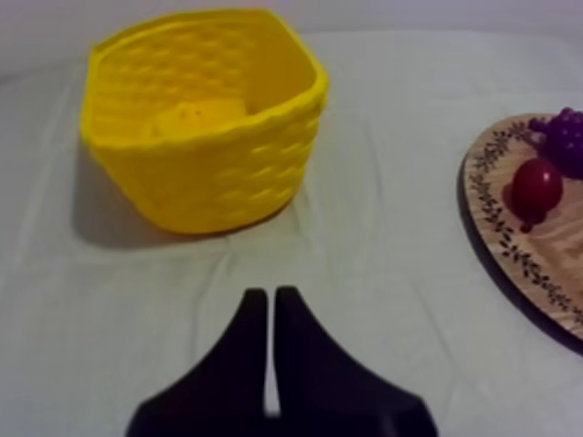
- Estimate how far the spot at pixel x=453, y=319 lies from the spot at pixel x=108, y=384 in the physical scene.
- about 257 mm
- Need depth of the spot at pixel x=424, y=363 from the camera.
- about 293 mm
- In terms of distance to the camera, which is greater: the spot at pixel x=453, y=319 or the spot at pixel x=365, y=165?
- the spot at pixel x=365, y=165
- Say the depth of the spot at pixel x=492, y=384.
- about 275 mm
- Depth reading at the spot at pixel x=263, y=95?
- about 482 mm
